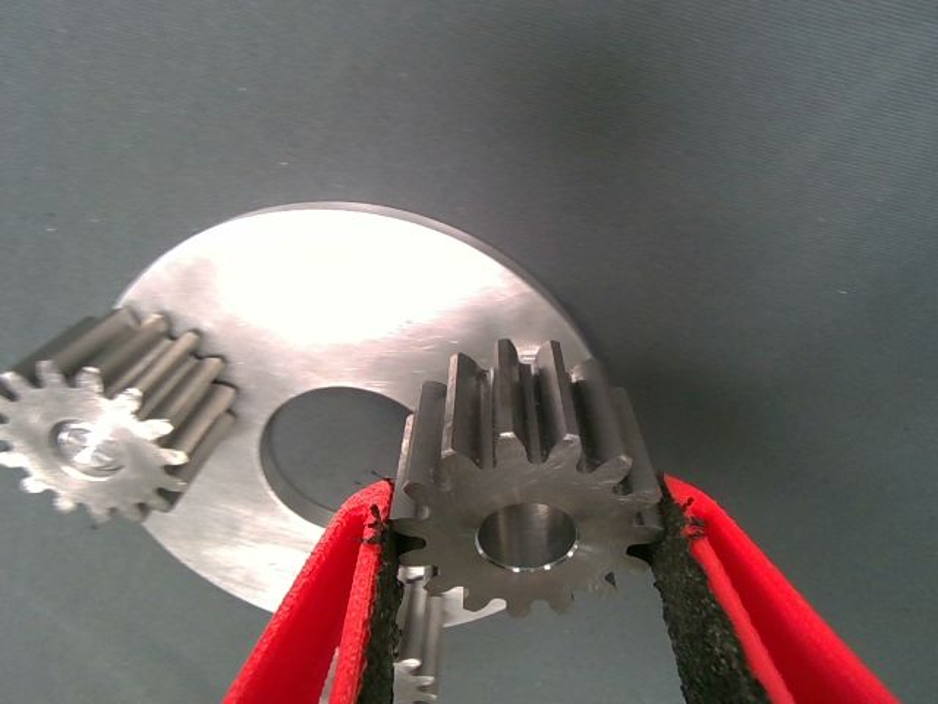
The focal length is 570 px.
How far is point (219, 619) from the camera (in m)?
0.195
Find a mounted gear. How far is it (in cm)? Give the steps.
Pixel: (525, 475)
Opposite edges: (399, 478), (657, 478)
Size in pixels = 657 - 399 = 258 px
Physical size ~ 3.8 cm
Distance = focal length * physical size / size in pixels = 570 * 3.8 / 258 = 8.4 cm
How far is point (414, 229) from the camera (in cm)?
12.0
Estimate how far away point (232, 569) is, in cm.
17.4
